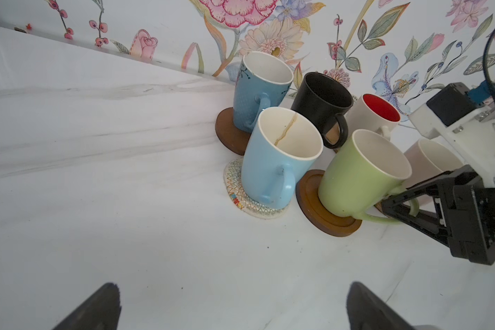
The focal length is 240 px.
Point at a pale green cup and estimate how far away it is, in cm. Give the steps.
Location: (360, 177)
Edge pixels: (354, 218), (377, 134)
Apparent size = sqrt((377 - 354)^2 + (218 - 134)^2) = 87 px
True size: about 11.4 cm
Distance = focal length * true size / apparent size = 240 * 11.4 / 87 = 31.4 cm
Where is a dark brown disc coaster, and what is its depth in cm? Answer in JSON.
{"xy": [324, 215], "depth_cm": 34.6}
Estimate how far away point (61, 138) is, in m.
0.307
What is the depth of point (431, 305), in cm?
31.8
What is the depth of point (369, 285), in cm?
30.8
